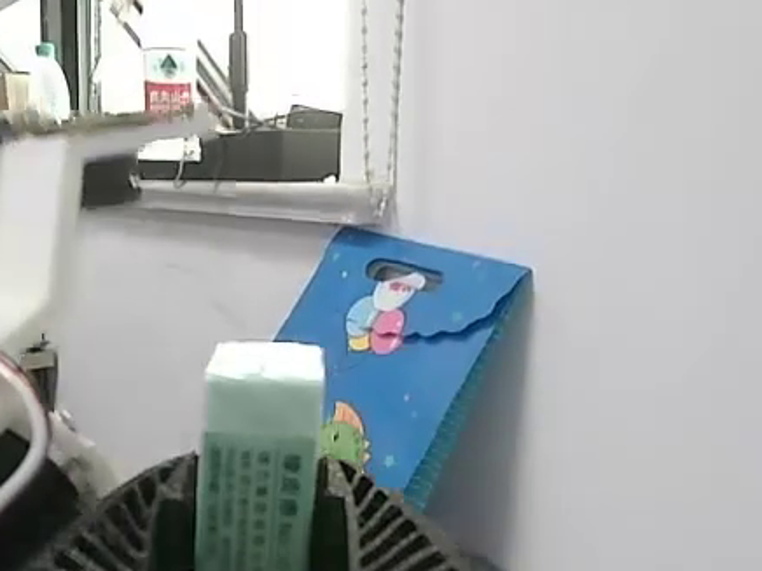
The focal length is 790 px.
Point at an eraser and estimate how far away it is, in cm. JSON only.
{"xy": [256, 423], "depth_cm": 11.0}
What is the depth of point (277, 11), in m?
0.85
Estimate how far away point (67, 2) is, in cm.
130.3
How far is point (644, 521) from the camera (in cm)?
48.0
